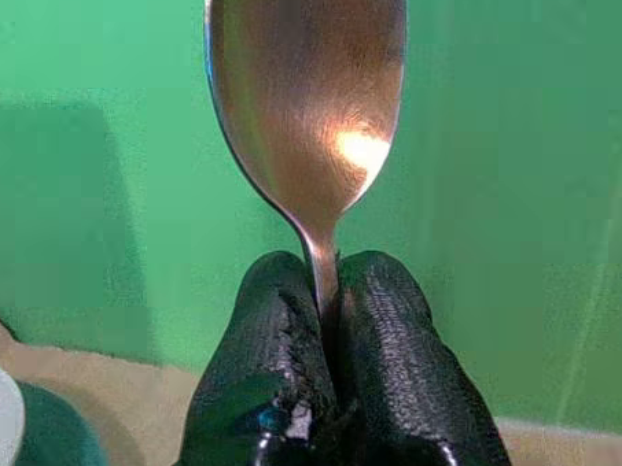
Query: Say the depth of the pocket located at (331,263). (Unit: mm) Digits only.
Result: pocket not found
Query: For the log: distance between the surface at (435,357) and the surface at (525,359) (mm)? Digits only.
Result: 238
Query: Find the spoon. Give the pixel, then the depth in mm.
Result: (306,63), 101 mm
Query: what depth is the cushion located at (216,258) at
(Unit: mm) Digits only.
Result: no cushion visible
